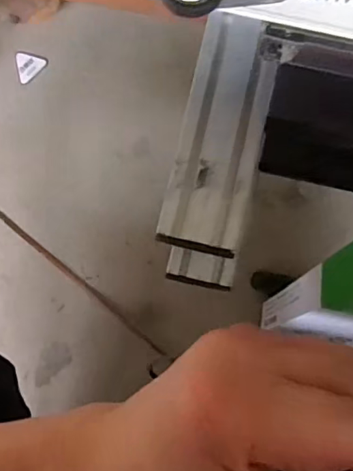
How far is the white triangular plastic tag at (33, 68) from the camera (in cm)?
71.2
